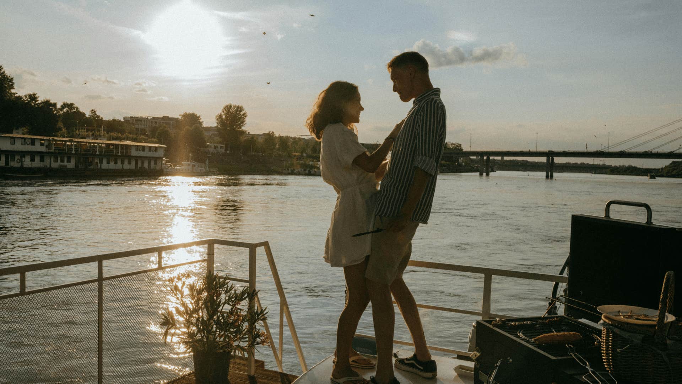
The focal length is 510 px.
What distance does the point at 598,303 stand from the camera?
1.87m

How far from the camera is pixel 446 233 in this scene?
91.6 ft

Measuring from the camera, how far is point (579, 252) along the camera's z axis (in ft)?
6.43

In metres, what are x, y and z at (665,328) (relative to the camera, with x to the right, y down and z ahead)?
(0.87, 0.37, 1.38)

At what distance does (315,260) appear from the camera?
2027 centimetres

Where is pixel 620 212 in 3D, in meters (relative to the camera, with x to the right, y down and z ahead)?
(19.82, 1.45, 36.25)

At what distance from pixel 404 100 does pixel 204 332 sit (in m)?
1.42

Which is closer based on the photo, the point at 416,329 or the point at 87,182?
the point at 416,329

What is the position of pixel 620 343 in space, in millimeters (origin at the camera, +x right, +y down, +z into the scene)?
(789, 428, 1444)

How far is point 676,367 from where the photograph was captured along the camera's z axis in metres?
1.36

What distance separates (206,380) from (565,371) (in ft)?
5.46

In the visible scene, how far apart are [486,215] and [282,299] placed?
34.3 meters

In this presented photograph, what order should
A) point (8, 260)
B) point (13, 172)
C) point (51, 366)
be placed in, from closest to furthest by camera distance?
point (51, 366)
point (8, 260)
point (13, 172)

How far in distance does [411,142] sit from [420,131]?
0.07 meters

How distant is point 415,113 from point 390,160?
0.71ft

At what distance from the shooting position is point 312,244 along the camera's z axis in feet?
77.9

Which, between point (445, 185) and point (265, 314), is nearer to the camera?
point (265, 314)

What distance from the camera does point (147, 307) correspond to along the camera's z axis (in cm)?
270

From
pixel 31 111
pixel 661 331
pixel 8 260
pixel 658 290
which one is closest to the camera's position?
pixel 661 331

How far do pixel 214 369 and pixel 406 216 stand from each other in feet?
4.10

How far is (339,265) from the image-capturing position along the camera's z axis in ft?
7.23

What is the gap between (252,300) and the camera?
2607 mm
